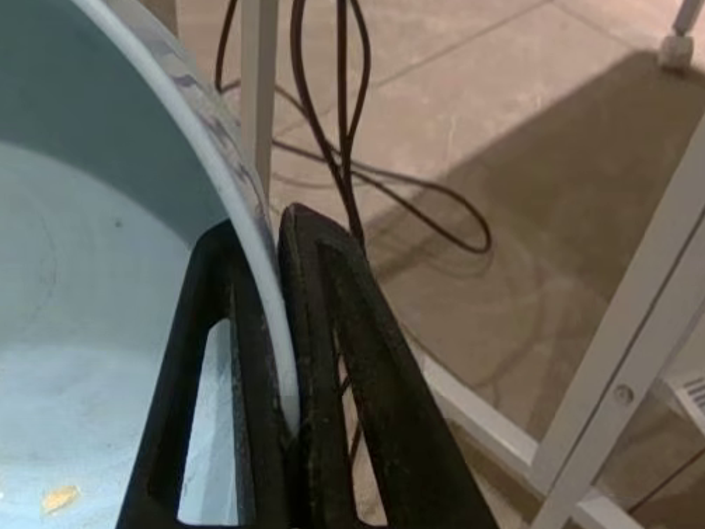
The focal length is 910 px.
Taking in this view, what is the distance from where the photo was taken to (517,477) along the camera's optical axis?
0.85 meters

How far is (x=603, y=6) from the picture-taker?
1447 mm

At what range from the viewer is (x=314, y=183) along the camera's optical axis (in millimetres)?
1137

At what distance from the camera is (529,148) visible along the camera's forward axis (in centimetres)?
121.0

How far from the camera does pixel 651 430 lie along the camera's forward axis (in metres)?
0.95

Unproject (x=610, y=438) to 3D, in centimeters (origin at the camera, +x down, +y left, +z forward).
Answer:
(11.5, -16.6, 62.8)

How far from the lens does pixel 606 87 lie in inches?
51.41

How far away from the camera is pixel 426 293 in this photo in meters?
1.03

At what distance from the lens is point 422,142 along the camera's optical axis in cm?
119.7

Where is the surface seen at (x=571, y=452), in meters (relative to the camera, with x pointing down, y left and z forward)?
(0.131, -0.148, 0.657)

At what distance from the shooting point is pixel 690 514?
88.4cm

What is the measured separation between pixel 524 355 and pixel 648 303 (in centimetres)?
44.1

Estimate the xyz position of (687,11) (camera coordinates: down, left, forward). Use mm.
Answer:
(-337, -440, 1301)

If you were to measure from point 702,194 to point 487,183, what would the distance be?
67.2 cm
